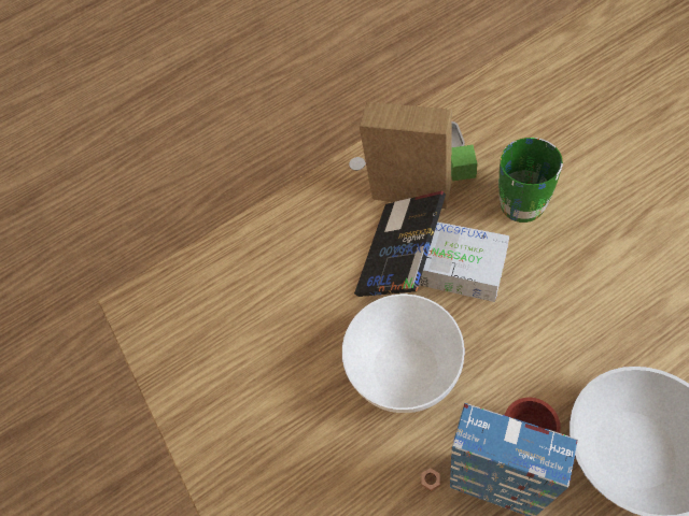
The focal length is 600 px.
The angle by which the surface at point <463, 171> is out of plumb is 0 deg.
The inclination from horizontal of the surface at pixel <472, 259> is 0 deg.
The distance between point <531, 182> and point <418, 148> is 15.3 cm.
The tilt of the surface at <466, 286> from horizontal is 90 deg.
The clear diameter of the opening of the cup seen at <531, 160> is 5.8 cm.
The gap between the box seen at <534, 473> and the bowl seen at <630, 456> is 2.6 cm.
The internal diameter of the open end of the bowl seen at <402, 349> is 10.9 cm.
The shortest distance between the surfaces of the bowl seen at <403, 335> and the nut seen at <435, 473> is 5.2 cm.
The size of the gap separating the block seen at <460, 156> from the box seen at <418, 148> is 0.7 cm.
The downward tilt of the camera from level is 59 deg.
